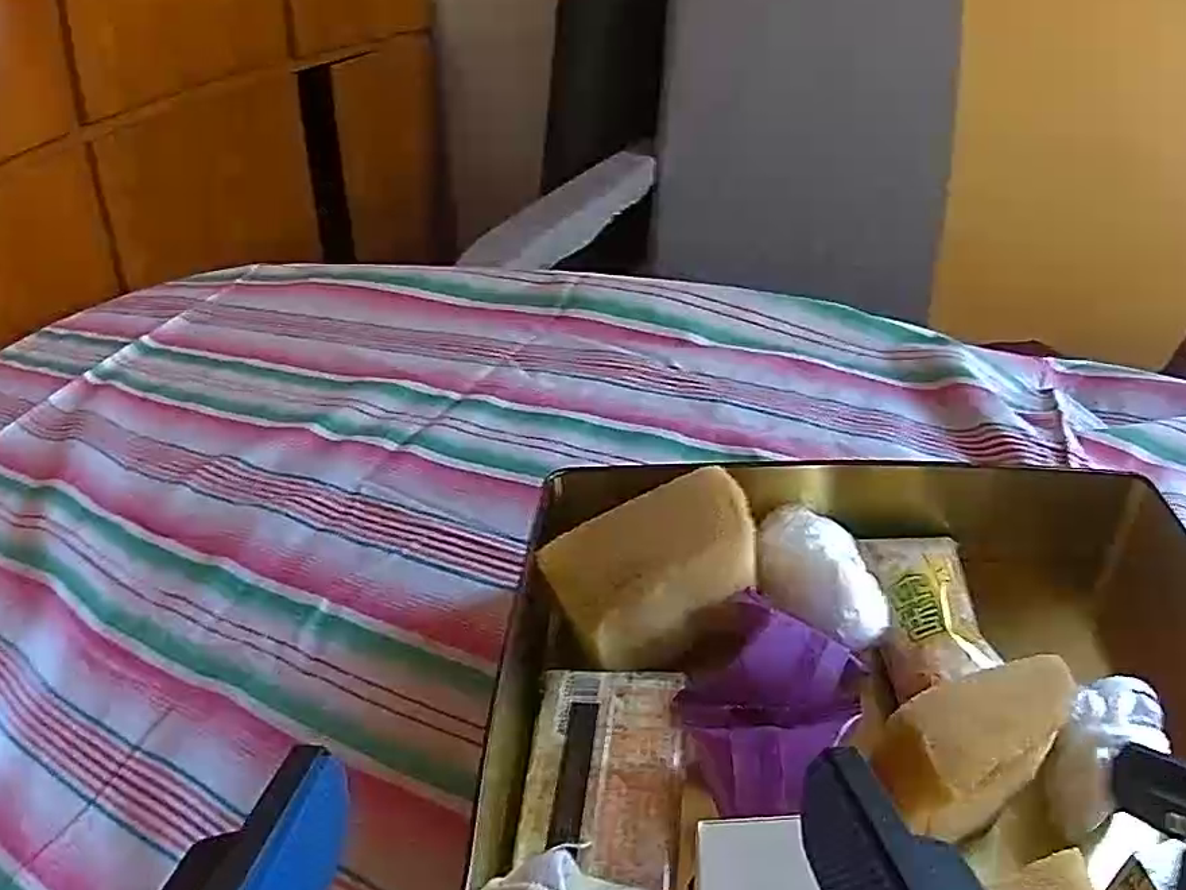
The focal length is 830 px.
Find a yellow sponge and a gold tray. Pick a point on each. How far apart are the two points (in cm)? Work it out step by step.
Yellow sponge: pixel (639, 575), depth ≈ 29.3 cm
Gold tray: pixel (1080, 562), depth ≈ 33.7 cm
Gap across the image ≈ 21.5 cm
Depth gap = 33.7 − 29.3 = 4.4 cm
Total distance = √(gap across the image² + depth gap²) = √(21.5² + 4.4²) = 21.9 cm
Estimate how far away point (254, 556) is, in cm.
38.8
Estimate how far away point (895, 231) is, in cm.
91.1
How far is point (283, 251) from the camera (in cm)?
110.5
